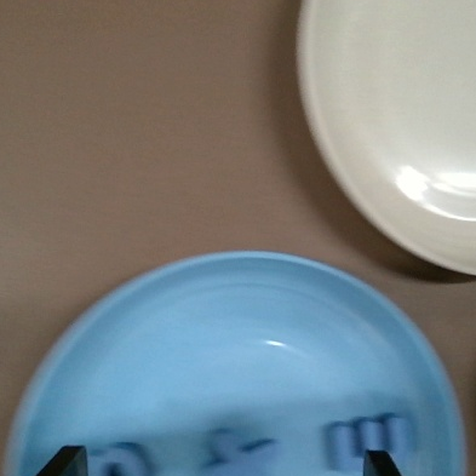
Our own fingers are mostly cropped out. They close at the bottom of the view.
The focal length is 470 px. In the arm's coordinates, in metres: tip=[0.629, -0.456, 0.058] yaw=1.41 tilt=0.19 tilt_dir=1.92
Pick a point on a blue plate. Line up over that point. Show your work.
Blue plate: at (225, 386)
Spot straight below the gripper: (213, 428)
Error right in the picture ≈ 0.006 m
Error up in the picture ≈ 0.019 m
Picture right, in the arm's axes = (cos(yaw), sin(yaw)) = (cos(1.41), sin(1.41)) = (0.160, 0.987)
Picture up, in the arm's axes = (-sin(yaw), cos(yaw)) = (-0.987, 0.160)
Move = error right × picture right + error up × picture up = 0.006 × (0.160, 0.987) + 0.019 × (-0.987, 0.160) = (-0.018, 0.009) m
Goal = tip + move = (0.629, -0.456) + (-0.018, 0.009) = (0.611, -0.447) m
Length of the move = √((-0.018)² + 0.009²) = 0.02012 m
Lined up before moving (within 0.02 m)? 0.02012 ≥ 0.02, so no
